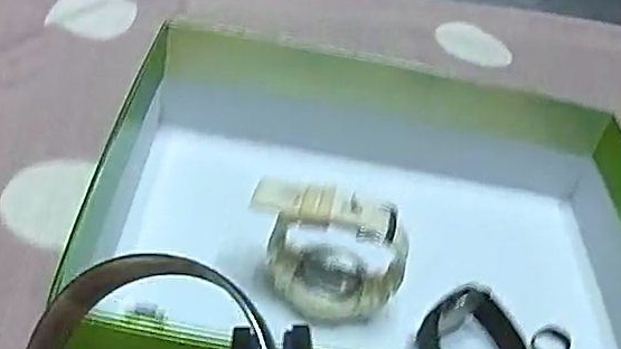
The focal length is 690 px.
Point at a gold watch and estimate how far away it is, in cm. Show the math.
Position in the image: (335, 262)
Opposite edges: (318, 323), (334, 184)
Span in the image = √((334 − 318)² + (323 − 184)²) = 140 px
True span ≈ 6.6 cm
Depth = focal length × true span ÷ span in the image = 690 × 6.6 ÷ 140 = 32.5 cm
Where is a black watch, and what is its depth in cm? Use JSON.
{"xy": [474, 329], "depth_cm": 32.9}
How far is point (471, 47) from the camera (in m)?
0.578
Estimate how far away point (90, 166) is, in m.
0.381
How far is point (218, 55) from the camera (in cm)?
38.0
